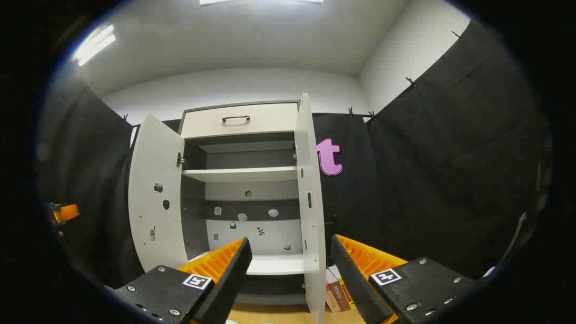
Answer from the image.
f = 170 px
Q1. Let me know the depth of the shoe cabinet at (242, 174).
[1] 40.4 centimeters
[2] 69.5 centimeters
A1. 2

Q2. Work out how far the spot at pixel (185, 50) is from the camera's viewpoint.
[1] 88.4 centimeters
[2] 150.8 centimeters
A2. 2

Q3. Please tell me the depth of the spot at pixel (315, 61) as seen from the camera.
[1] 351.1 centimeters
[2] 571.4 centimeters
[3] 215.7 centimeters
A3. 3

